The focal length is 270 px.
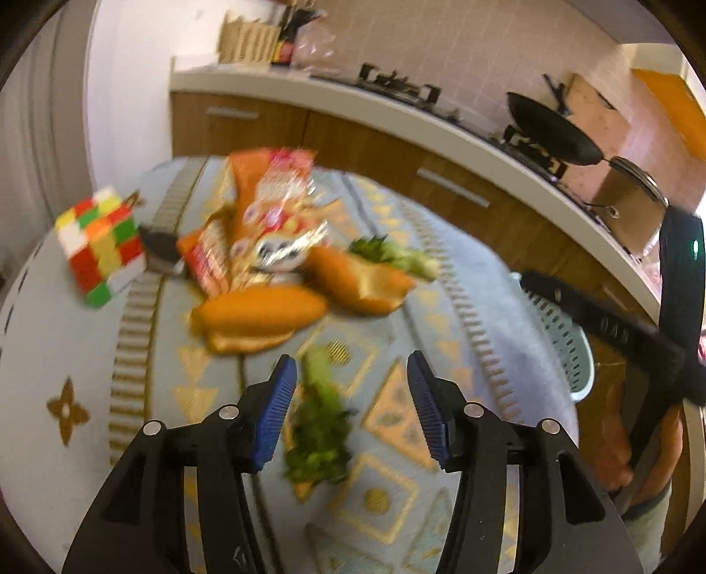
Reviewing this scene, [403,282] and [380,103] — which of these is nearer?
[403,282]

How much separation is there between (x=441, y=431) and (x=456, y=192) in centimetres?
46.4

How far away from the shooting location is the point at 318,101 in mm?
391

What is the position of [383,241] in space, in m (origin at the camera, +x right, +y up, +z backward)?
(0.026, 0.044, -0.232)

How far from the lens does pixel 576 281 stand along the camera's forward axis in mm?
458

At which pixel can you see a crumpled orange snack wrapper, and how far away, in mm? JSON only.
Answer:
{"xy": [269, 207], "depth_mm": 180}

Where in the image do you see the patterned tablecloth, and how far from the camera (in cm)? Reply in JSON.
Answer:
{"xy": [441, 282], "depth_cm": 26.6}

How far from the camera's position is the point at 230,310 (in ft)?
0.458

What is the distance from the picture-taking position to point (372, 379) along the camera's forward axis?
6.97 inches

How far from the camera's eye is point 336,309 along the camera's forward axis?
20.5 centimetres

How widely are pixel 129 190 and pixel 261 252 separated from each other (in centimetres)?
19.5

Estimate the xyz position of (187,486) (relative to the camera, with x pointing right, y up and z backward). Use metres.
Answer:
(-0.087, -0.102, -0.096)

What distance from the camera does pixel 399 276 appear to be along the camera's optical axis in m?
0.210

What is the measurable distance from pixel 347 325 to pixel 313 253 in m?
0.058

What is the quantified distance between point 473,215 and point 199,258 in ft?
1.523

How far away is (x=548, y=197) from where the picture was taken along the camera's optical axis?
36.9cm

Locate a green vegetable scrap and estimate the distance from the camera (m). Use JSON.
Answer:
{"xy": [320, 424], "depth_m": 0.134}

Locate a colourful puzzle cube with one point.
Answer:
[101,245]

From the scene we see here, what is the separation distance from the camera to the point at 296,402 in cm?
15.1

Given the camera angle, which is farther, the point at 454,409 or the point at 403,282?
the point at 403,282

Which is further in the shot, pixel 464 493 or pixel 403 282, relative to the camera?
pixel 403 282
